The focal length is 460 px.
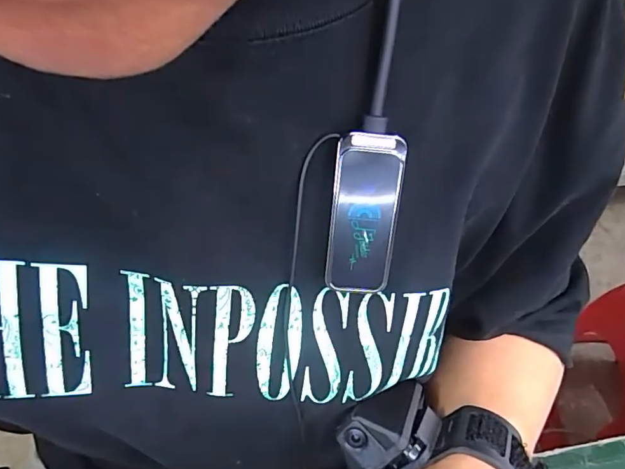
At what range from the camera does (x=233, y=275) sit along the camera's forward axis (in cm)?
19.2

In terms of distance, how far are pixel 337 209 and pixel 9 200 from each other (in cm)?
11.8

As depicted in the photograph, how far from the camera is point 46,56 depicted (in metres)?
0.09

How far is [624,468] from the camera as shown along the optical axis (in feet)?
1.00

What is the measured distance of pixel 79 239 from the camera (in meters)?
0.18

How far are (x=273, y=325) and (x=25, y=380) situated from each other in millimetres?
104

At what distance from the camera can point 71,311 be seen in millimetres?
194

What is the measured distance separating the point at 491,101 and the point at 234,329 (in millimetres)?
147

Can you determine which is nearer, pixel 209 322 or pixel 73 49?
pixel 73 49

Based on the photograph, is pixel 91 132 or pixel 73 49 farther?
pixel 91 132

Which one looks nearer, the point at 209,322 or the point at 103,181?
the point at 103,181

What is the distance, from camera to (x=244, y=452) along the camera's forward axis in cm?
24.7

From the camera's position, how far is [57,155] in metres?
0.17

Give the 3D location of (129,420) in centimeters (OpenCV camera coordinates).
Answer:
(-8.7, 9.0, 22.2)

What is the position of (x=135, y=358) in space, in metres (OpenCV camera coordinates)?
(-0.079, 0.056, 0.209)

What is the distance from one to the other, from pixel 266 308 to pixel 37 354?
0.310 feet

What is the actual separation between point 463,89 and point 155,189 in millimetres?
128

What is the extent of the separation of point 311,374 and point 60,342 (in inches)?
4.21

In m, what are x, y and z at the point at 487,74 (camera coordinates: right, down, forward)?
(0.073, -0.066, 0.192)

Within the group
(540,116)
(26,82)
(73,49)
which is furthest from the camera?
(540,116)

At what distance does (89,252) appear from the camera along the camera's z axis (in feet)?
0.61

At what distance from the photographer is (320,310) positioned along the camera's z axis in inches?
8.08

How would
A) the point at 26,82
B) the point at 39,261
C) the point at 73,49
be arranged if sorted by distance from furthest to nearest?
the point at 39,261
the point at 26,82
the point at 73,49
